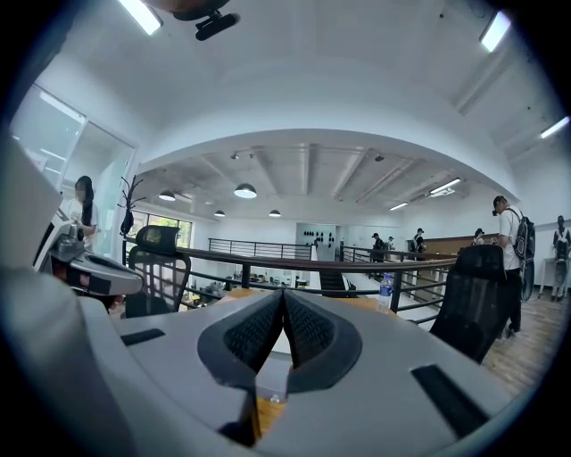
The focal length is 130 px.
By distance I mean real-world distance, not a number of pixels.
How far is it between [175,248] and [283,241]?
5880 millimetres

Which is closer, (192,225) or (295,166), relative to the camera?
(295,166)

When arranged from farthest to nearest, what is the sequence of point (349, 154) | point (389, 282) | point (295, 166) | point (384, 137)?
point (295, 166)
point (349, 154)
point (384, 137)
point (389, 282)

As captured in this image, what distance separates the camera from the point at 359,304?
71.2 cm

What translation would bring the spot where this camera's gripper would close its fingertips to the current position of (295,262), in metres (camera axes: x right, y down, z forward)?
(0.072, 0.229, 0.895)

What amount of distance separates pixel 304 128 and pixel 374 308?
1511 mm

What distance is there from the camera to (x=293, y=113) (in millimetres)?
1133

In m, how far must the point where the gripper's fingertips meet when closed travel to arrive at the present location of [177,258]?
0.810

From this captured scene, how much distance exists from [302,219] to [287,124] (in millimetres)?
5249

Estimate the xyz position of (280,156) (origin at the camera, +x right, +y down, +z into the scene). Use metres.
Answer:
(-0.203, -2.128, 3.881)

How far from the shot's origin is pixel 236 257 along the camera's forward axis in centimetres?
106.8

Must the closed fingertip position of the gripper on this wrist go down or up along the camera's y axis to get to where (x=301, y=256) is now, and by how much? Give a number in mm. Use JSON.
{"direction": "down", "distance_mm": 1429}

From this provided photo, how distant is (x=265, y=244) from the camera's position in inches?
257.83

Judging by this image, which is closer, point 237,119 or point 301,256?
point 237,119

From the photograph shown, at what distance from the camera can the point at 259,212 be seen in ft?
21.286

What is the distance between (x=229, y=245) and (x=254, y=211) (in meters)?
2.146

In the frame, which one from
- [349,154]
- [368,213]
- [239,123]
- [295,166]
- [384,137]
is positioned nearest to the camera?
[384,137]

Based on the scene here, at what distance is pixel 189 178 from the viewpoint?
4.412 m

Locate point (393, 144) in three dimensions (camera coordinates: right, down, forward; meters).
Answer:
(1.106, -0.854, 1.065)

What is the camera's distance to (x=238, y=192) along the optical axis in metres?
2.920

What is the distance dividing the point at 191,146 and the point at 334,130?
1.585m

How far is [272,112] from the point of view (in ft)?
3.811

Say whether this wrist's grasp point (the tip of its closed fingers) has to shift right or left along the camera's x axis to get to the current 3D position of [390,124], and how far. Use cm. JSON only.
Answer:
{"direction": "right", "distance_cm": 110.9}

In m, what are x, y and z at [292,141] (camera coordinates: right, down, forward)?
(0.052, -0.875, 1.267)

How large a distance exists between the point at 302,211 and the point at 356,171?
3.020 metres

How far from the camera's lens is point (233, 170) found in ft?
14.471

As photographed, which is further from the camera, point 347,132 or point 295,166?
point 295,166
